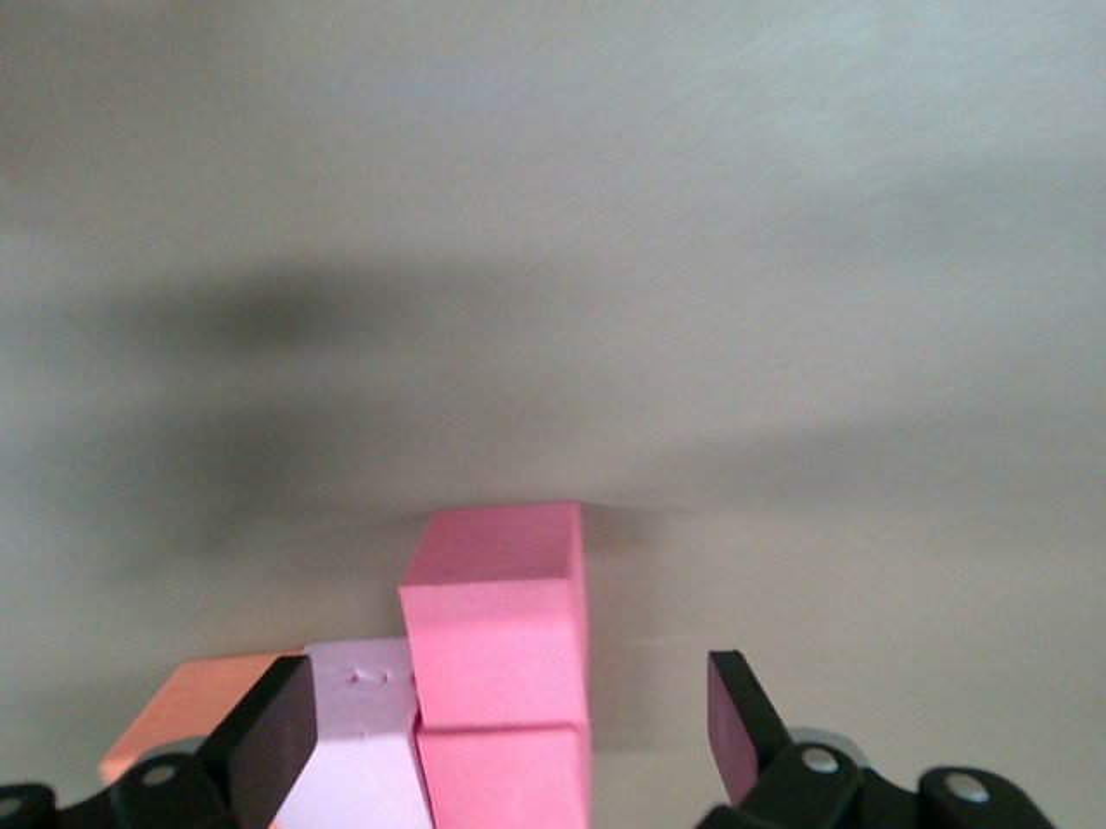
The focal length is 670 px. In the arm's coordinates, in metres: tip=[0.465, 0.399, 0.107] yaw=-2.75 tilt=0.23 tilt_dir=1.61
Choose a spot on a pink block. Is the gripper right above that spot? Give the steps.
Pink block: at (493, 600)
Going straight down, the gripper lands at: (550, 474)
Gap right in the image ~ -0.014 m
Gap up in the image ~ -0.018 m
Image right, in the arm's axes = (cos(yaw), sin(yaw)) = (cos(-2.75), sin(-2.75)) = (-0.924, -0.382)
Image up, in the arm's axes = (-sin(yaw), cos(yaw)) = (0.382, -0.924)
Move = gap right * image right + gap up * image up = -0.014 * (-0.924, -0.382) + (-0.018) * (0.382, -0.924) = (0.006, 0.022) m
Goal = tip + move = (0.465, 0.399) + (0.006, 0.022) = (0.471, 0.421) m
Distance to move = sqrt(0.006**2 + 0.022**2) = 0.023 m
Lined up (within 0.02 m)? 0.023 >= 0.02, so no
